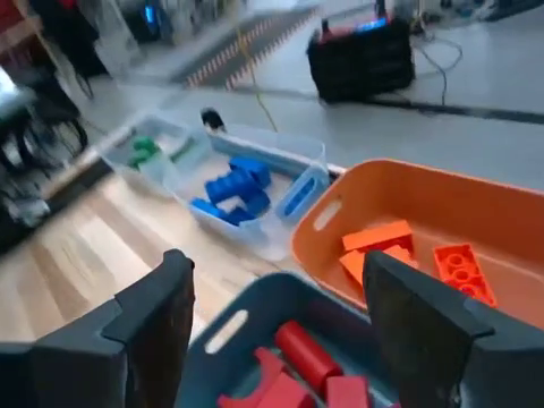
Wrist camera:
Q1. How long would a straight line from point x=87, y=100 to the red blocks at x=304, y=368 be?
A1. approximately 4.88 m

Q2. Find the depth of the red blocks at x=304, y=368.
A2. approximately 0.31 m

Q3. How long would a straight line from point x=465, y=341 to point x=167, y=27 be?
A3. approximately 5.35 m

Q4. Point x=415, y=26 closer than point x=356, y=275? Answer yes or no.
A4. no

